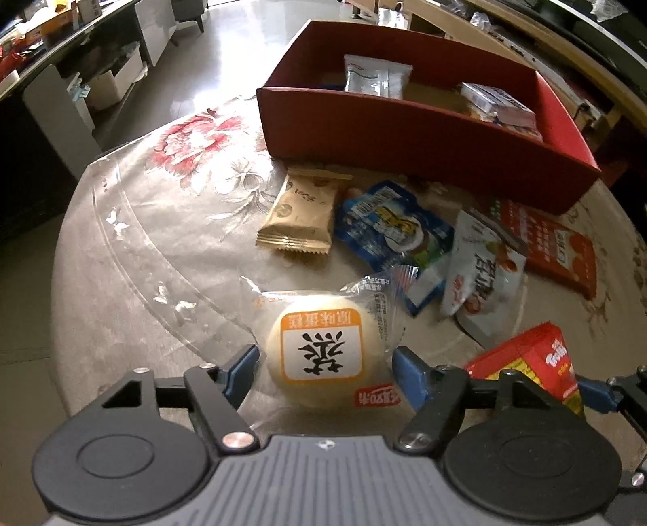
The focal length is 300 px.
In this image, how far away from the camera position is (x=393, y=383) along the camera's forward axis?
12.5 cm

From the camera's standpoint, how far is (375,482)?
47 mm

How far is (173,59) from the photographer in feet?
2.97

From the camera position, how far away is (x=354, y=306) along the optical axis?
12.7 centimetres

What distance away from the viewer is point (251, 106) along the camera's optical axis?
259 mm

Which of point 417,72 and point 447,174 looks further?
point 417,72

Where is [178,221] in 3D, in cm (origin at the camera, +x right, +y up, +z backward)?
(-10.9, 4.3, -20.1)

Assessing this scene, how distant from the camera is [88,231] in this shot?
0.20 meters

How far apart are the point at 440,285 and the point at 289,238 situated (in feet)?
0.32

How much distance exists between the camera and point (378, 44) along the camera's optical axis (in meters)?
0.25

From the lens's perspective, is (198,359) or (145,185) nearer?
(198,359)

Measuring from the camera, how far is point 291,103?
175mm

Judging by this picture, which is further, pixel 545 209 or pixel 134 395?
pixel 545 209

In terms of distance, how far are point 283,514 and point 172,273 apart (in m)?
0.18

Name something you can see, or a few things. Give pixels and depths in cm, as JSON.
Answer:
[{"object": "silver pack", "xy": [376, 79], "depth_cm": 22.7}, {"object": "small white pack", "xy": [495, 101], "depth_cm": 20.1}]

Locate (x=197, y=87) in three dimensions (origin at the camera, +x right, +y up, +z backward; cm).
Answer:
(-41.5, 62.6, -76.7)

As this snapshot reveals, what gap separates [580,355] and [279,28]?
1595 millimetres

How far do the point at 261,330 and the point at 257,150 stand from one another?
167 mm
